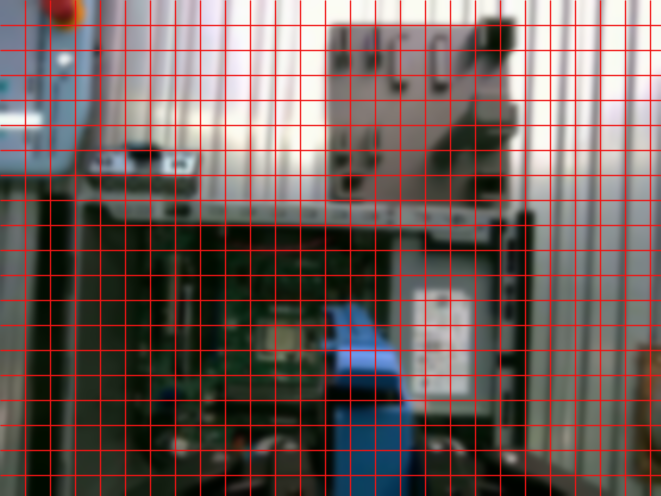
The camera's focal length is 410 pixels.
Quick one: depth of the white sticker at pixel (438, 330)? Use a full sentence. The white sticker at pixel (438, 330) appears at a camera distance of 308 mm.
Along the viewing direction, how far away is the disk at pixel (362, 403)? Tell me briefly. The disk at pixel (362, 403) sits 116 mm from the camera.
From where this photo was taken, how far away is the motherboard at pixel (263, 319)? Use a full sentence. The z-distance from the camera to the motherboard at pixel (263, 319) is 441 mm.
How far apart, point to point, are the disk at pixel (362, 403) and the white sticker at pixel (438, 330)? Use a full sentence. The vector from the disk at pixel (362, 403) to the white sticker at pixel (438, 330) has a length of 205 mm.
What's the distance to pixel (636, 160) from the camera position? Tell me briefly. The camera is separated from pixel (636, 160) by 471 mm.
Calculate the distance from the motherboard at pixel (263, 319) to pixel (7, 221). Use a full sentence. Going straight from the motherboard at pixel (263, 319) to pixel (7, 221) covers 321 mm.
